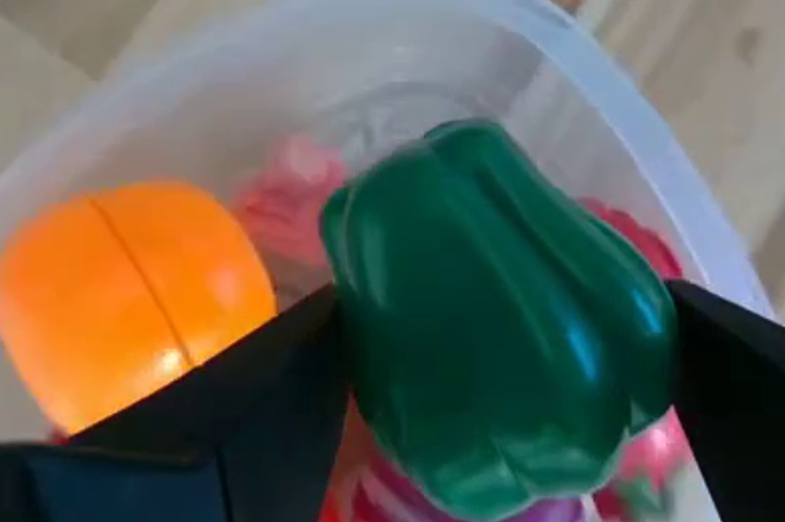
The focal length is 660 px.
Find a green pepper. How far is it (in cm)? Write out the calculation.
Location: (509, 305)
Edge pixels: (343, 185), (617, 459)
Span in the image = √((617 − 343)² + (459 − 185)²) = 387 px
Actual span ≈ 5.2 cm
Distance = focal length × actual span / span in the image = 660 × 5.2 / 387 = 8.9 cm
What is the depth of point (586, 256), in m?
0.085
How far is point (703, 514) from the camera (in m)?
0.192
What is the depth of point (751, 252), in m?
0.198
